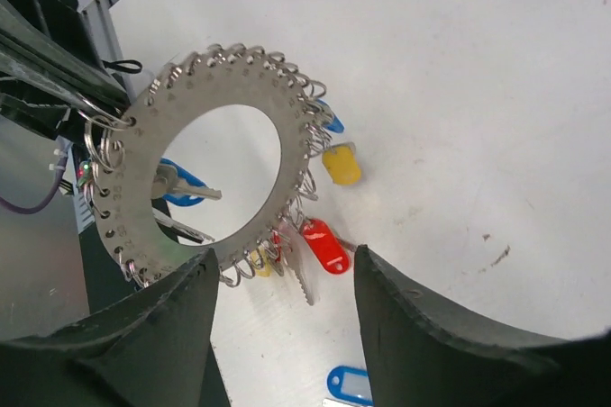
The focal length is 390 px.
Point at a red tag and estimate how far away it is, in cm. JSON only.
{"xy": [325, 246], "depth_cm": 30.3}
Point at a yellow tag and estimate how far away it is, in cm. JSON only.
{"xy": [341, 163], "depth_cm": 30.7}
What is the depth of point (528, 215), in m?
0.264
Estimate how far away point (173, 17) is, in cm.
53.2
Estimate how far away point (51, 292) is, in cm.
44.5
